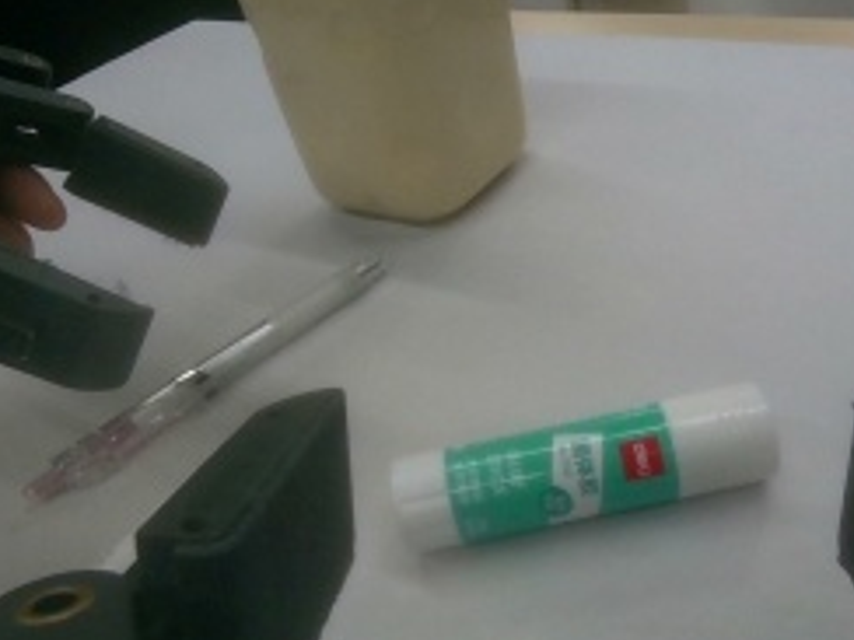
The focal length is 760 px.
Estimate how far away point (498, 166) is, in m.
0.34
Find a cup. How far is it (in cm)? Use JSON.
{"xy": [383, 78], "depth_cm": 28.1}
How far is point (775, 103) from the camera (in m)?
0.36
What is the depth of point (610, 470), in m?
0.19
